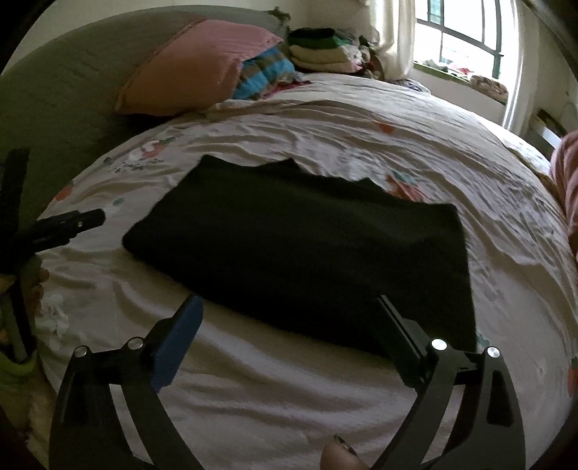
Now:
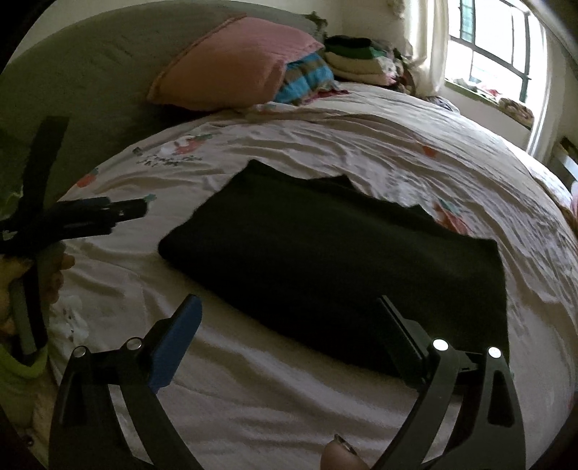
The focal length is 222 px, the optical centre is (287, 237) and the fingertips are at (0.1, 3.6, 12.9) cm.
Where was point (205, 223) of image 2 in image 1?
[161, 216]
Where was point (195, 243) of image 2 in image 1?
[153, 236]
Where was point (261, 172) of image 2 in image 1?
[213, 165]
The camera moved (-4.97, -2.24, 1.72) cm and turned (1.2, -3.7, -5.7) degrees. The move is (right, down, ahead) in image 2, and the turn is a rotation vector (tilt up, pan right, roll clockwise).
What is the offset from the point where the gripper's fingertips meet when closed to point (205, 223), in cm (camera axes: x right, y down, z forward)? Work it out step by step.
Same point in image 1: (161, 216)
Lens distortion: too large to triangulate
Depth ~ 26.7 cm
Right of the camera ~ -10.4 cm
Down from the camera ~ -1.7 cm
Offset = (right, down, depth) - fingertips = (-10.4, -1.7, 26.7) - (0.1, 3.6, 12.9) = (-10.5, -5.3, 13.8) cm
Would closing now pinch that exact spot? no
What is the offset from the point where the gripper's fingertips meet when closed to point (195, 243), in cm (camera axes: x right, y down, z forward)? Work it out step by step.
Same point in image 1: (153, 236)
Lens distortion: too large to triangulate
Depth ~ 23.9 cm
Right of the camera ~ -10.5 cm
Down from the camera ~ 0.7 cm
Offset = (right, down, depth) - fingertips = (-10.5, 0.7, 23.9) - (0.1, 3.6, 12.9) = (-10.6, -2.9, 11.0) cm
Would closing now pinch that exact spot? no
